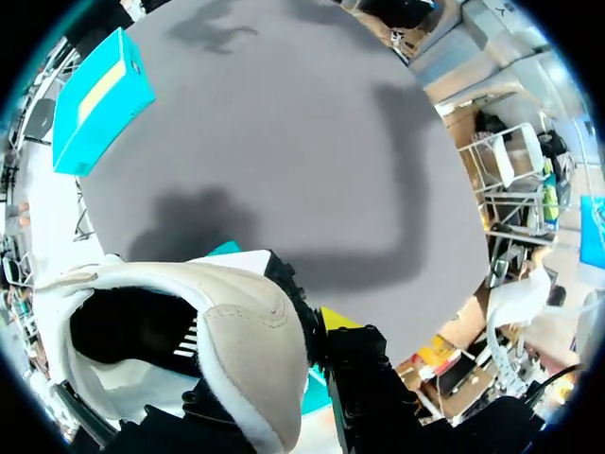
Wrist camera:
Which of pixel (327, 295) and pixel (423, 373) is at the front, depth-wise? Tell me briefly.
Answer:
Between pixel (423, 373) and pixel (327, 295), the nearer to the camera turns out to be pixel (327, 295).
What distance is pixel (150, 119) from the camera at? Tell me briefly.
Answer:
The distance from the camera to pixel (150, 119) is 313 millimeters.
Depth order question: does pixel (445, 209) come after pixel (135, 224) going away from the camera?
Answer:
yes
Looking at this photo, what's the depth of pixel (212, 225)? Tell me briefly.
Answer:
The distance between the lens and pixel (212, 225) is 362 millimeters.
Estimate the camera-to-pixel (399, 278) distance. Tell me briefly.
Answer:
From the viewpoint of this photo, pixel (399, 278) is 429 millimeters away.
